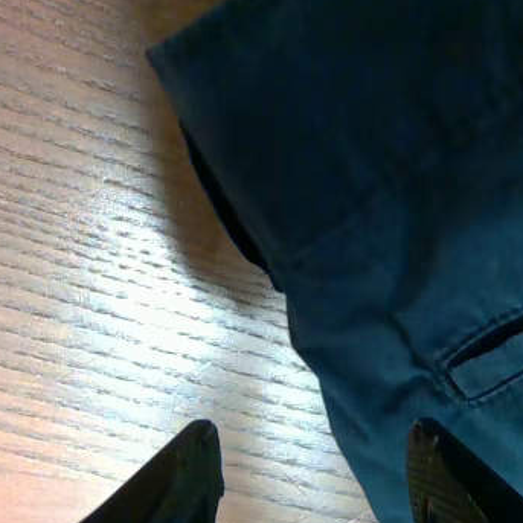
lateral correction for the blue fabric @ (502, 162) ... 0.040 meters right
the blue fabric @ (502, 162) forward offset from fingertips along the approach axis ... 0.031 meters
